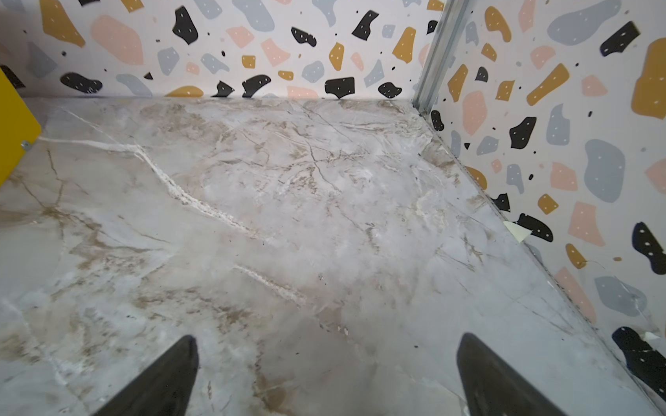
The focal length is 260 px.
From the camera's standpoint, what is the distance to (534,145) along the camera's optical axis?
0.34 m

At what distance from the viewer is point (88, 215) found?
9.58 inches

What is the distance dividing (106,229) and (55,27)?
305 millimetres

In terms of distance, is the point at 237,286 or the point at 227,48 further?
the point at 227,48

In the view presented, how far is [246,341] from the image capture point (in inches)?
7.71

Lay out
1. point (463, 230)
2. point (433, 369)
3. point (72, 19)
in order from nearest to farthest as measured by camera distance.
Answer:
point (433, 369) < point (463, 230) < point (72, 19)

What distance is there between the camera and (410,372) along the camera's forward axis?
19.9cm

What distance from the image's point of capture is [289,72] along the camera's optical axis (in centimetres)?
44.1

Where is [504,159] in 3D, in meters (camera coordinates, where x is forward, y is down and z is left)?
(0.383, -0.066, -0.247)

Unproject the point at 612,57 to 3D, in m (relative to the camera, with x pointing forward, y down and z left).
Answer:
(0.260, -0.139, -0.276)

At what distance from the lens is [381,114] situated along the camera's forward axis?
17.16 inches

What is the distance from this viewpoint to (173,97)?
16.72 inches

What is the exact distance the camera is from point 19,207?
0.780 ft

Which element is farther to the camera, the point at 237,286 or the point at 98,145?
the point at 98,145

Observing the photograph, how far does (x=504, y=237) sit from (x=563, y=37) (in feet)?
0.73

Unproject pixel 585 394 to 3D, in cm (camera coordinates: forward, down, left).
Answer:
(20.6, 13.0, -18.8)

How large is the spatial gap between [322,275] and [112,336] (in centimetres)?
15.6

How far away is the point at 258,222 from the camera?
0.27m

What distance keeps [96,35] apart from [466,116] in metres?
0.56

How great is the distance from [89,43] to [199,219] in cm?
31.9

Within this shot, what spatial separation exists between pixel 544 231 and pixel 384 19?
1.215ft

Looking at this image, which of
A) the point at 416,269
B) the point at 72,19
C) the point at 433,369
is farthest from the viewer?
the point at 72,19

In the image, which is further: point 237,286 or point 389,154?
point 389,154
